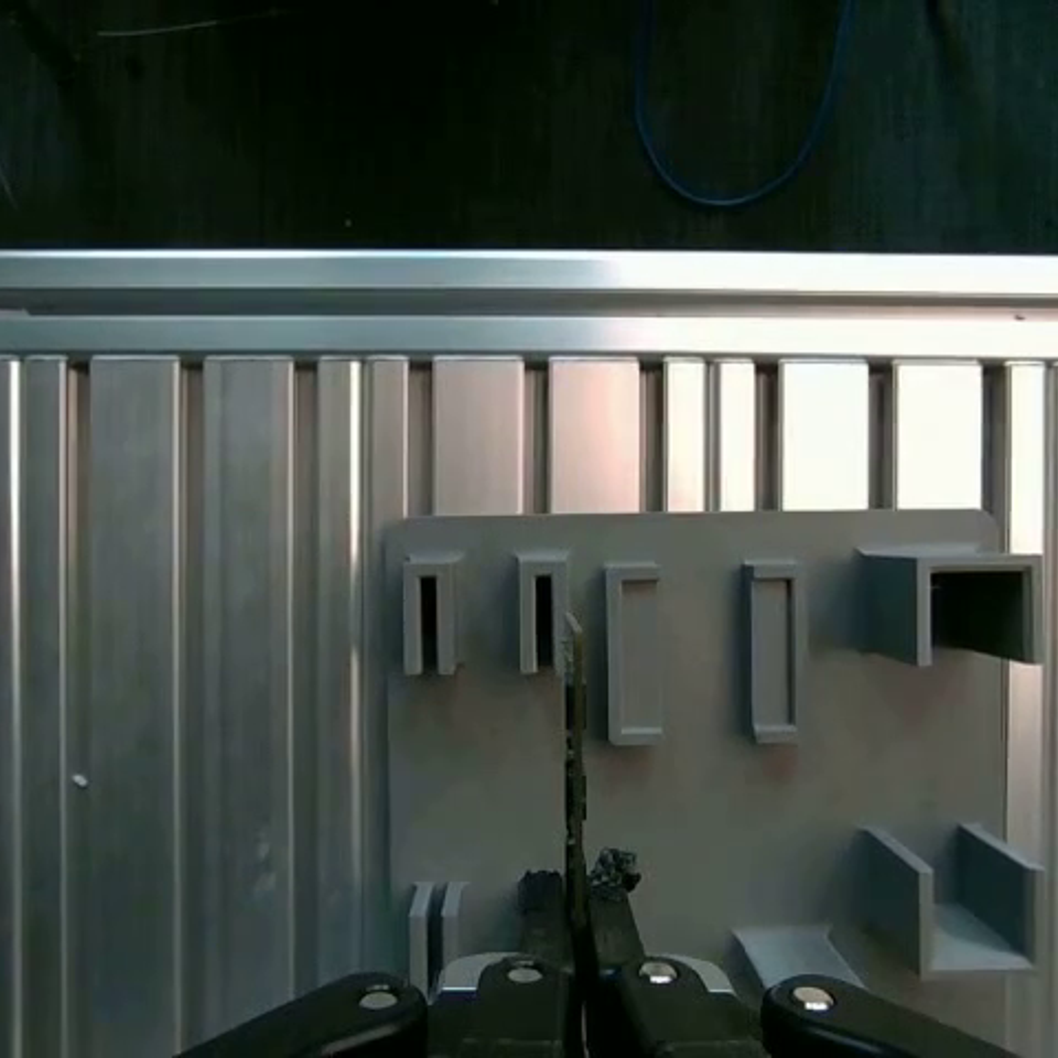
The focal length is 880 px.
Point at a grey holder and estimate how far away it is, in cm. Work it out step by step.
Location: (984, 931)
Opposite edges: (859, 905), (1039, 897)
Span in the image = sqrt((1039 - 859)**2 + (905 - 897)**2) = 180 px
Real span ~ 5.6 cm
Depth = focal length * real span / span in the image = 880 * 5.6 / 180 = 27.4 cm
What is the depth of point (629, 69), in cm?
107.5
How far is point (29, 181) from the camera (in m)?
1.081
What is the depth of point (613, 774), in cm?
29.5
